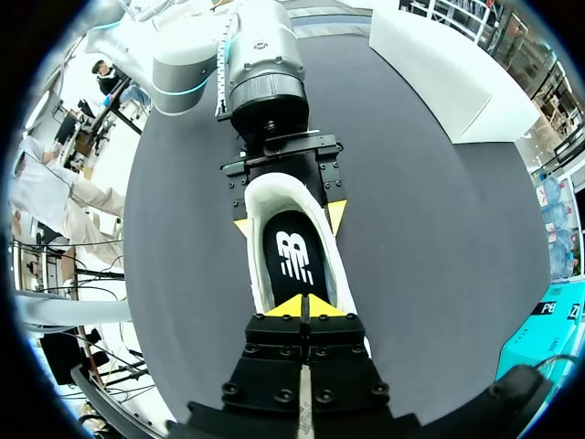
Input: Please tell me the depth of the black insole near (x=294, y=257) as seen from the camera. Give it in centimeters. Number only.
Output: 19.2
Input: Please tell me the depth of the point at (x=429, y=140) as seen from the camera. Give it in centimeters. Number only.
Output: 25.2
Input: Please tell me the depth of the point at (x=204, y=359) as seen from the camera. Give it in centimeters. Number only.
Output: 20.6
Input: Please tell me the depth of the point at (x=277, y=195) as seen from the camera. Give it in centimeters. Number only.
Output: 14.3
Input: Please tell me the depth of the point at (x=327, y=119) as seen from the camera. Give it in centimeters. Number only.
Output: 27.5
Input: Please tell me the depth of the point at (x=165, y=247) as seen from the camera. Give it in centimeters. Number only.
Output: 25.2
